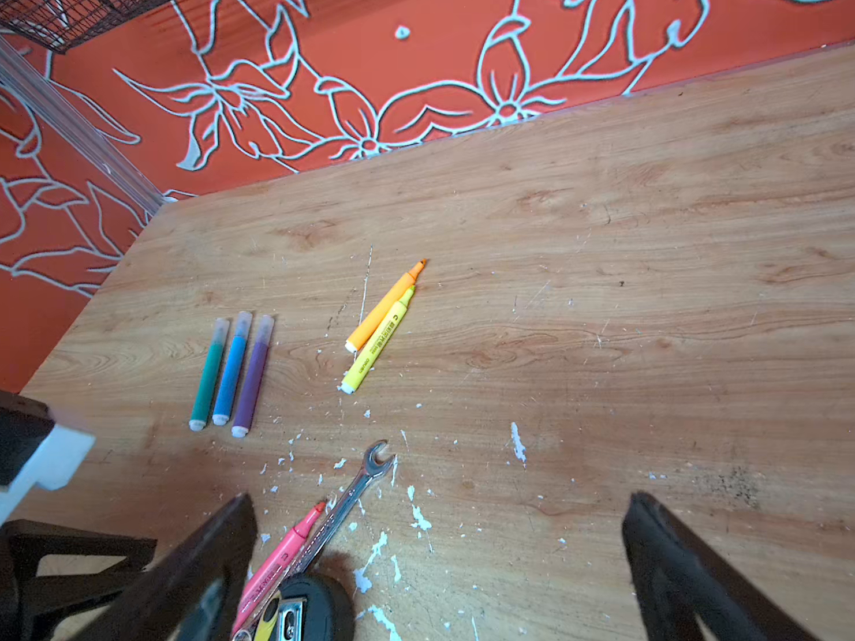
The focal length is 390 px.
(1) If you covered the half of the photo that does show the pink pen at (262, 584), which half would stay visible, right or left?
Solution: Right.
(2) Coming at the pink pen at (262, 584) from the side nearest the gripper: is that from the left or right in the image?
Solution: Right.
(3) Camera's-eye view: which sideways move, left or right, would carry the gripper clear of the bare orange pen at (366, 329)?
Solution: Right.
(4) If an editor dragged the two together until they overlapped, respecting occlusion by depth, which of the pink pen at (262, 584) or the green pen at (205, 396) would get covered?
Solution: The green pen.
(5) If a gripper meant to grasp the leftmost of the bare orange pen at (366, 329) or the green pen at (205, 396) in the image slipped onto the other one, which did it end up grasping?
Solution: The bare orange pen.
